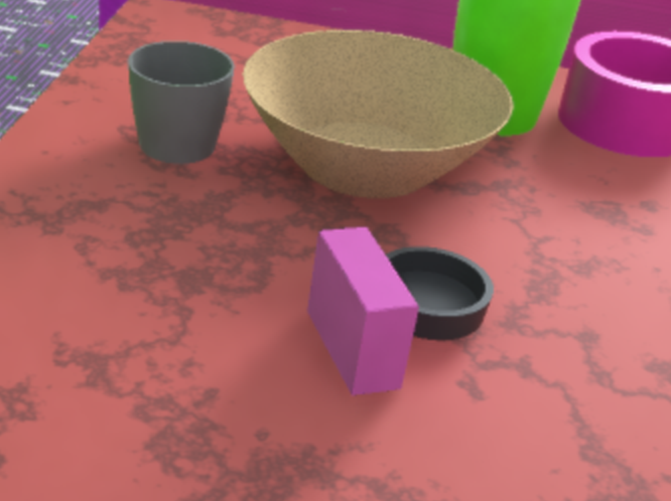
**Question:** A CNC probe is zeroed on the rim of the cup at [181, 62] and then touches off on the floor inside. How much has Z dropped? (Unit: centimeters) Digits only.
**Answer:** 5

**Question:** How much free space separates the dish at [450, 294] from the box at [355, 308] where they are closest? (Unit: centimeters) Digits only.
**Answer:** 1

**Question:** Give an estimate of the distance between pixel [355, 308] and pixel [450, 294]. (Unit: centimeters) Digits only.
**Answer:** 10

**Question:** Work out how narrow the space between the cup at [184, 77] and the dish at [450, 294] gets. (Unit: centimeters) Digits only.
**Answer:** 15

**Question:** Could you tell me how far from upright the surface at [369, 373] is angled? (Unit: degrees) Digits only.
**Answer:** 0

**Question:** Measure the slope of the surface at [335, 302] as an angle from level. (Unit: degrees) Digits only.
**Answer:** 90

